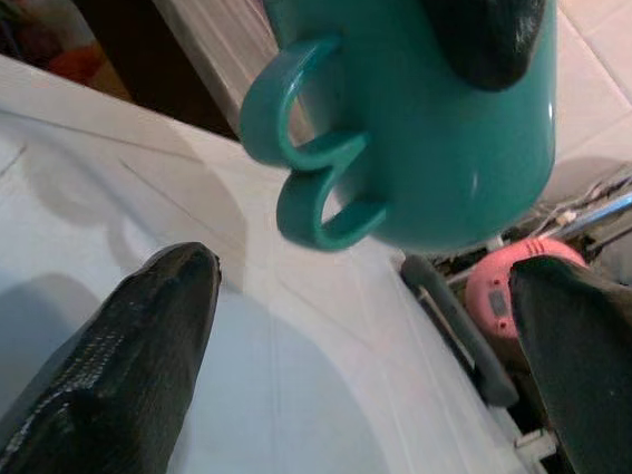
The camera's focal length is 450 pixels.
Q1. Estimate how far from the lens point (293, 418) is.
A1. About 16.5 cm.

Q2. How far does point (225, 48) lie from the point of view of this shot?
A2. About 43.5 cm.

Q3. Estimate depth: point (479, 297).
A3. About 59.4 cm.

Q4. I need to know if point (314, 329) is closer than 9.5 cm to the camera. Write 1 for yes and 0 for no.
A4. 0

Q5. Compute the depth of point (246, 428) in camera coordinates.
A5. About 14.0 cm.

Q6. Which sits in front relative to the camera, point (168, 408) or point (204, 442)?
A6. Point (168, 408).

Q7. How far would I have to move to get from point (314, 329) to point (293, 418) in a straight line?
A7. About 6.6 cm.

